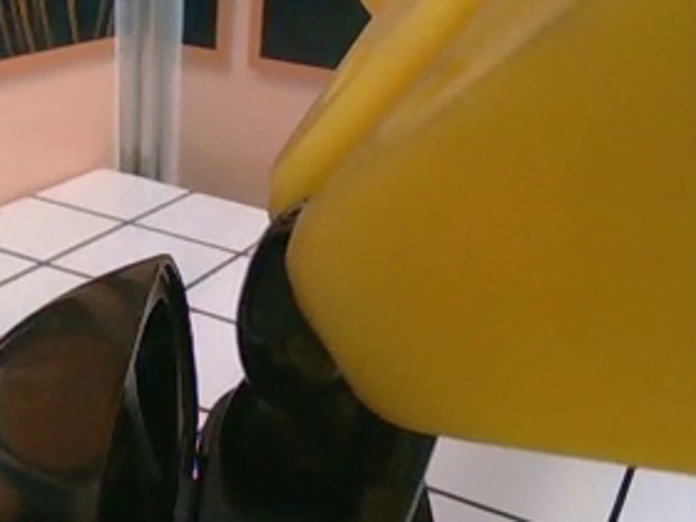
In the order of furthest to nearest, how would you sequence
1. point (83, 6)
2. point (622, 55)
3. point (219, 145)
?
1. point (219, 145)
2. point (83, 6)
3. point (622, 55)

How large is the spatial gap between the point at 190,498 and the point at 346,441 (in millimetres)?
15

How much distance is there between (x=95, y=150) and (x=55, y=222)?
0.446ft

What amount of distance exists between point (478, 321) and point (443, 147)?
10 mm

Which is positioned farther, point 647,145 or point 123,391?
point 123,391

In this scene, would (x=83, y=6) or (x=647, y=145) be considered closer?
(x=647, y=145)

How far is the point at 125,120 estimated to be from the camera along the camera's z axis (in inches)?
34.65

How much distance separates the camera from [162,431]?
79 millimetres

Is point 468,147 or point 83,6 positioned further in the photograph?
point 83,6

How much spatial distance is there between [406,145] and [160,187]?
0.80 metres

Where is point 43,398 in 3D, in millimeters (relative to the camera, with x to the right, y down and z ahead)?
(-22, 10, 68)

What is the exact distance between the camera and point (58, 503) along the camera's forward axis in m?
0.06

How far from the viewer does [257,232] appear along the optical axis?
2.489ft

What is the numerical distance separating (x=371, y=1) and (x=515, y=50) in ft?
2.53

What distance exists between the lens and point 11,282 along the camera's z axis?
633 millimetres

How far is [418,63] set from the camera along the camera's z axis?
2.93 inches

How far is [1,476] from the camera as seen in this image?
0.06 metres

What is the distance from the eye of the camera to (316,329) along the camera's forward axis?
0.06m

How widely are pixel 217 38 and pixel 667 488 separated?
0.55m

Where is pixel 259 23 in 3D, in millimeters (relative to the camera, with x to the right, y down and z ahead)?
(-75, -199, 837)

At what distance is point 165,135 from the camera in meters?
0.89

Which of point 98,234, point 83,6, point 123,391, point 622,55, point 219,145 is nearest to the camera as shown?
point 622,55

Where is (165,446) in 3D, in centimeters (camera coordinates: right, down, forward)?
(-1.5, 1.5, 7.8)
